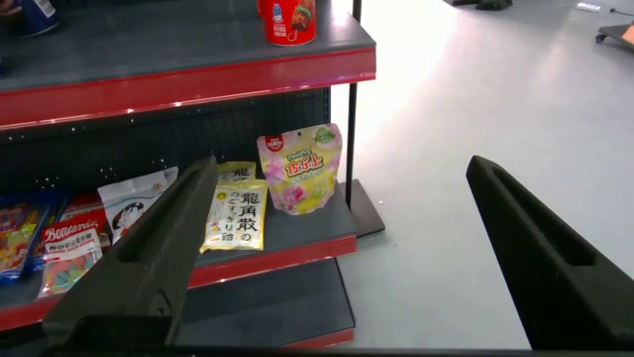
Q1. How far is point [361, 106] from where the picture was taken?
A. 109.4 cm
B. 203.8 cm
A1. B.

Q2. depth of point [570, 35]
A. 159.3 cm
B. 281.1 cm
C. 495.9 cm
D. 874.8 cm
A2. B.

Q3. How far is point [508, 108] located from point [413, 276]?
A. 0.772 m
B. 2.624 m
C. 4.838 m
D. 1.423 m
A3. D.

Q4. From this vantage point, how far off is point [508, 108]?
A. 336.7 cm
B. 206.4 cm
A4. B.

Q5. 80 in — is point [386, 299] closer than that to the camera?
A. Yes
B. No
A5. A.

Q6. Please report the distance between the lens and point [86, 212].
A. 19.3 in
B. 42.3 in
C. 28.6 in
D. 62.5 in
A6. C.

